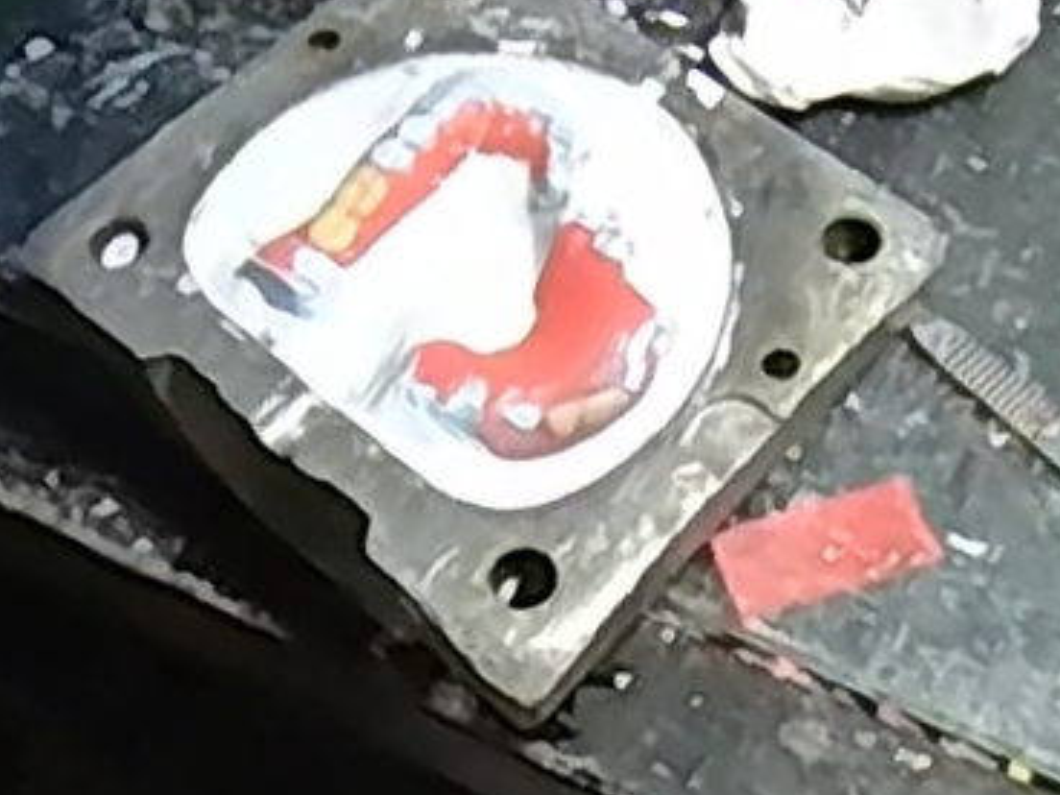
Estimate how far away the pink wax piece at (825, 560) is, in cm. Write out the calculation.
Endpoints: (720, 584), (924, 516)
Real size ≈ 3.9 cm
Size in the image = sqrt((924 - 720)^2 + (584 - 516)^2) = 215 px
Focal length ≈ 1880 px
Distance from the camera = focal length * real size / size in the image = 1880 * 3.9 / 215 = 34.1 cm
